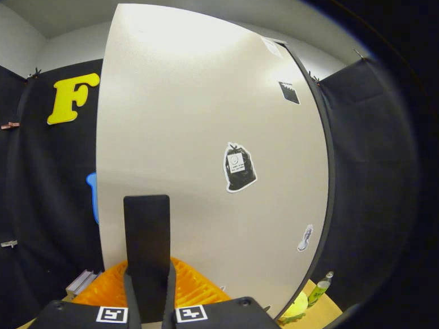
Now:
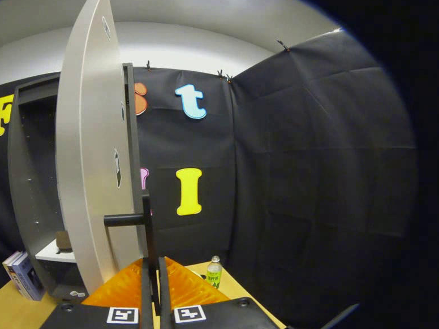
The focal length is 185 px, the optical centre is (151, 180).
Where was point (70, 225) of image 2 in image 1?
moved
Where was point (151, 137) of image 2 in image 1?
hidden
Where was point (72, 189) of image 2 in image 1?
moved
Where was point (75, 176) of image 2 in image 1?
moved
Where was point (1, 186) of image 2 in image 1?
[73, 178]
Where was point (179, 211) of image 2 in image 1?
hidden
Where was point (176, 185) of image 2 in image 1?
hidden
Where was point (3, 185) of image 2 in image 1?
[75, 177]
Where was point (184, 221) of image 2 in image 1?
hidden
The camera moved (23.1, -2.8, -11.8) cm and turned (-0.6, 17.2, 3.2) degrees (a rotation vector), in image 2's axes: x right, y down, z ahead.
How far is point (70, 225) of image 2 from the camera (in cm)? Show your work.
Same point in image 1: it moved, so can't triangulate
Depth by eye ≈ 10.0 cm
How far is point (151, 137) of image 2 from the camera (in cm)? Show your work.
Same point in image 1: hidden, so can't triangulate
Depth by eye ≈ 87.1 cm
